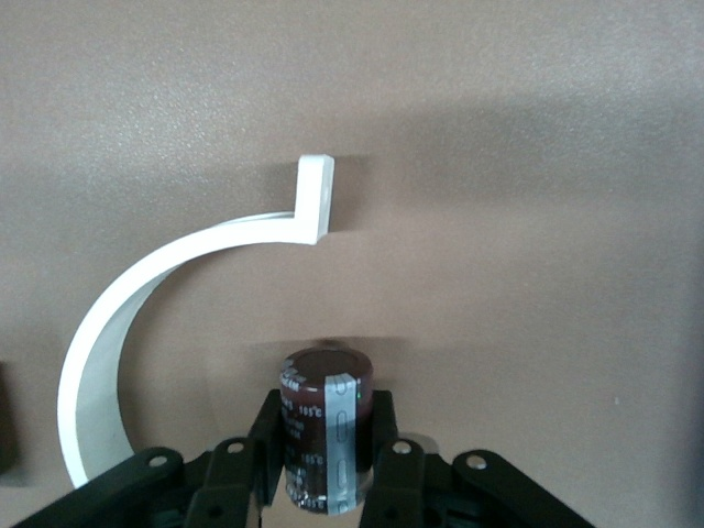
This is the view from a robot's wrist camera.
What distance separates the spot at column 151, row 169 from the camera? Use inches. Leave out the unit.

5.7

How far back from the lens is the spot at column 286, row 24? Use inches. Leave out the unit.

5.1

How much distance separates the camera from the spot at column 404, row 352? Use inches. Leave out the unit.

6.3

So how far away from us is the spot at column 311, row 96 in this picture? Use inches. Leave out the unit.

5.3

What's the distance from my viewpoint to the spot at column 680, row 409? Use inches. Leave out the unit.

6.4

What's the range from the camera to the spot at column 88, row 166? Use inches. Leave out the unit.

5.7

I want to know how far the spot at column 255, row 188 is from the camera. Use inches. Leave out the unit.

5.7

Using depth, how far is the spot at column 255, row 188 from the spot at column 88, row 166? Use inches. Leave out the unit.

2.3

